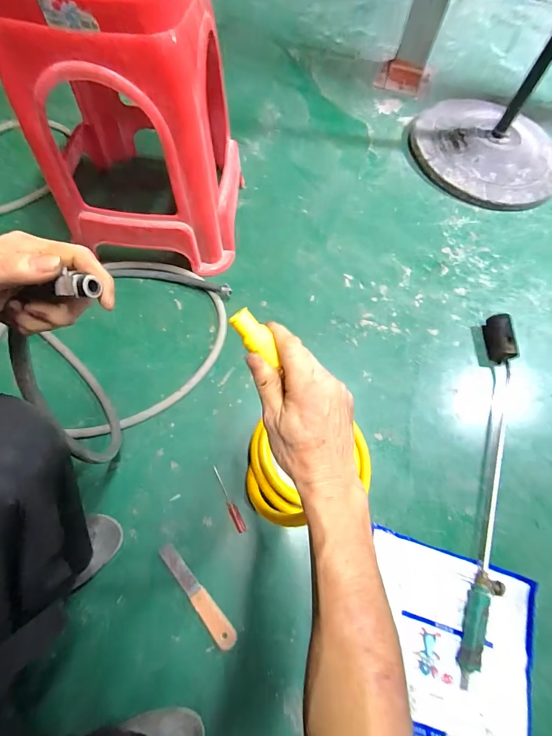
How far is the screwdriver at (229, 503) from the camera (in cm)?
62.6
